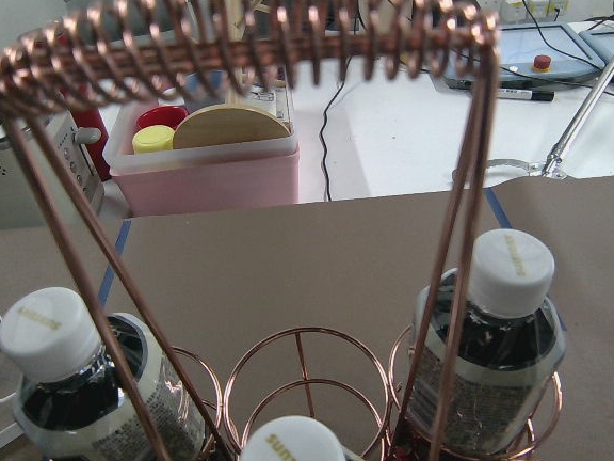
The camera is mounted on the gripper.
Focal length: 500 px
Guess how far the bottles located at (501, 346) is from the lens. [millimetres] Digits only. 187
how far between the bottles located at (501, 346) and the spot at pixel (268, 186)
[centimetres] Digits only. 49.8
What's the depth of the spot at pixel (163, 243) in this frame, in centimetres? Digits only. 52.3
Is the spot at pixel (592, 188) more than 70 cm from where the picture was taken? Nope.
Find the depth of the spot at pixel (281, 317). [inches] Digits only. 17.3
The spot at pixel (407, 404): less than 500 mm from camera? Yep.
